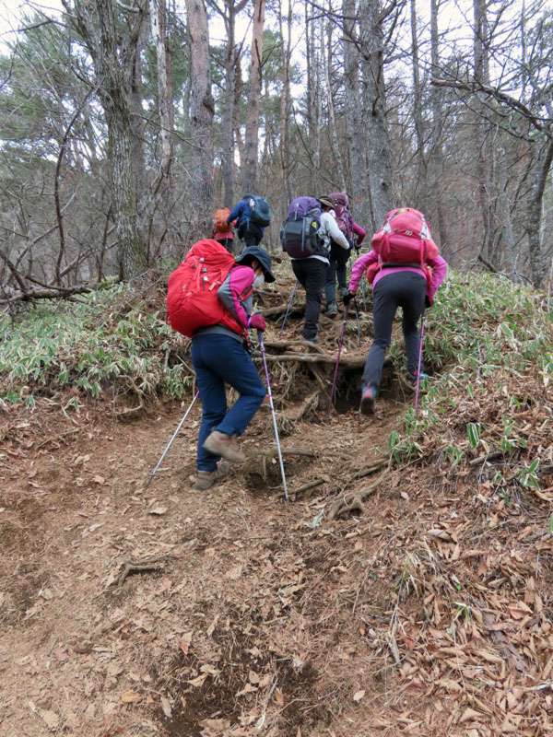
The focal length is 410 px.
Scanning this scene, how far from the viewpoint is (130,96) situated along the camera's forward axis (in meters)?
8.01

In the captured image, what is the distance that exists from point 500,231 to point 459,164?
5.67 metres

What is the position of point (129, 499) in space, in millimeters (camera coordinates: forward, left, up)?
(3713, 1346, -1203)

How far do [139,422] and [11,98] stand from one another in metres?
11.3

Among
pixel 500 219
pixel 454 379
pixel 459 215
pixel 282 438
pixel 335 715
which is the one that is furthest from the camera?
pixel 459 215

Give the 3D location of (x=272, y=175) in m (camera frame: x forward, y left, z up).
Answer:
(20.69, 0.21, 9.85)

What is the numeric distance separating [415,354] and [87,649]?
12.5 feet

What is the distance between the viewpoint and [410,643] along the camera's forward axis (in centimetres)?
213

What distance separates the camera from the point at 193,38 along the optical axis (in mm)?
7965

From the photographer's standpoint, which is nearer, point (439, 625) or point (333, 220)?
point (439, 625)

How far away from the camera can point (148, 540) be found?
10.6ft

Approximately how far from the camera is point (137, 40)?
727cm

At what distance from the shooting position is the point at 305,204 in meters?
5.59

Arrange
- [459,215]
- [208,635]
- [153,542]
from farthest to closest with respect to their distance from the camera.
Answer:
[459,215] → [153,542] → [208,635]

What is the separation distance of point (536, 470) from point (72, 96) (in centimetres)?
1003

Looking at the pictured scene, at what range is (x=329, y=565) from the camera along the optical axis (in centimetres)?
280

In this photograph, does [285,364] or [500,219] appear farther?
[500,219]

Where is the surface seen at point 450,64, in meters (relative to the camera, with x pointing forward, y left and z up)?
(6.13, -2.63, 4.61)

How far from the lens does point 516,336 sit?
13.9 ft

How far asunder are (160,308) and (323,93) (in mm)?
14121

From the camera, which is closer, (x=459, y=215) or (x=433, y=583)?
(x=433, y=583)

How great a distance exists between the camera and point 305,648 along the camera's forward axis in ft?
7.60

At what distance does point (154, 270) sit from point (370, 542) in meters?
5.88
